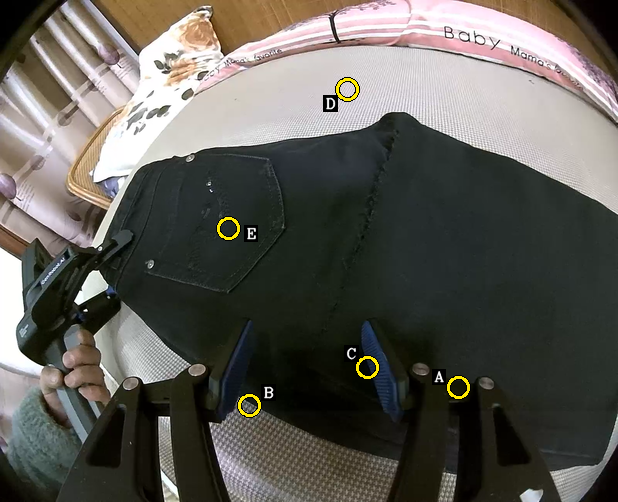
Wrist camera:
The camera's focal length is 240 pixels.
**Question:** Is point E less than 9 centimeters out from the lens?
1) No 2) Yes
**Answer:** 1)

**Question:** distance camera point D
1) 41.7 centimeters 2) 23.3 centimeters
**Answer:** 2)

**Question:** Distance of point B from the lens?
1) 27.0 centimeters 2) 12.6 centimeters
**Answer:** 2)

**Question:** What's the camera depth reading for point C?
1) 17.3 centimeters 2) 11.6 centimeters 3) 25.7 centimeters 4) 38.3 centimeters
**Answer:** 2)

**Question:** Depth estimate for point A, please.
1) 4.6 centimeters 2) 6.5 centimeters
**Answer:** 2)

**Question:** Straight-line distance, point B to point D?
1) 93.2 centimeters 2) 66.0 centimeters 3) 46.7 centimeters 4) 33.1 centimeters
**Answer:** 4)

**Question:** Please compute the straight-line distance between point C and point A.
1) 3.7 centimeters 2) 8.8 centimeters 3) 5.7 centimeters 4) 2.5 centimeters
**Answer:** 3)

